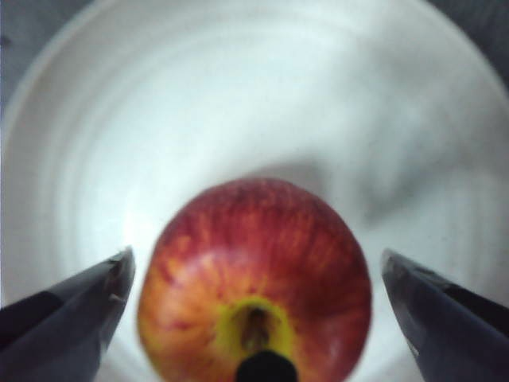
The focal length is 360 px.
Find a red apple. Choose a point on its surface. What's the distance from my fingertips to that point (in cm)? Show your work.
Where the fingertips would meet: at (260, 259), depth ≈ 13.4 cm
Red apple: at (256, 278), depth ≈ 8.7 cm
Forward = object depth - fingertip depth = 8.7 - 13.4 = -4.7 cm
Right of the fingertips ≈ -0.1 cm
Down from the fingertips ≈ -0.4 cm
Straight-line distance = sqrt(forward^2 + right^2 + down^2) = sqrt((-4.7)^2 + (-0.1)^2 + (-0.4)^2) = 4.7 cm
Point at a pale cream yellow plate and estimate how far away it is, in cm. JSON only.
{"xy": [119, 120], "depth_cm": 14.7}
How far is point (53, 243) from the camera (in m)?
0.154
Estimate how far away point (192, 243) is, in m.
0.089
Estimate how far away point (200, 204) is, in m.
0.097
